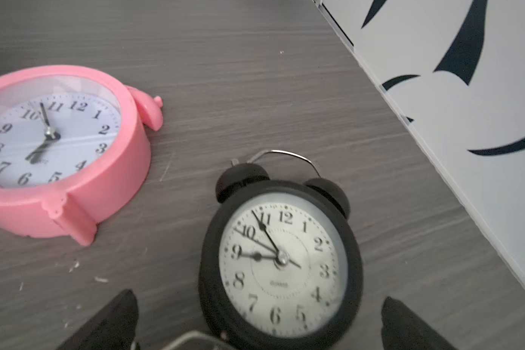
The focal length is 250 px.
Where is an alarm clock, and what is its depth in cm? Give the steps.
Pixel: (281, 272)
Opposite edges: (201, 257), (360, 257)
Span in pixels = 360 - 201 = 159 px
Real span ~ 8.1 cm
Distance = focal length * real span / span in pixels = 250 * 8.1 / 159 = 12.7 cm
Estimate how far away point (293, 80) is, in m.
0.284
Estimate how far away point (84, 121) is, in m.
0.168
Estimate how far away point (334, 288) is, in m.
0.125
